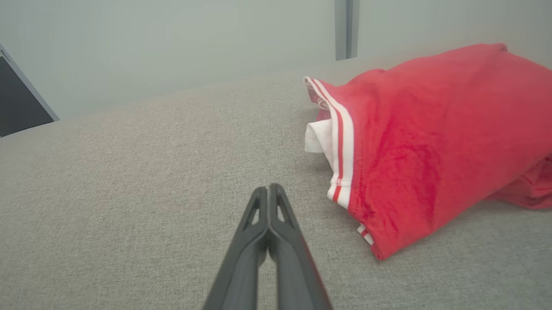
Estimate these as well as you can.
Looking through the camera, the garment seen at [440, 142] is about 171mm away.
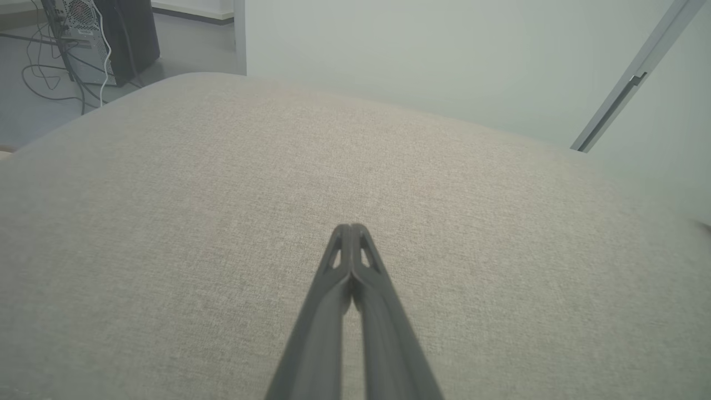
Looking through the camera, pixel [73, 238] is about 178mm away.
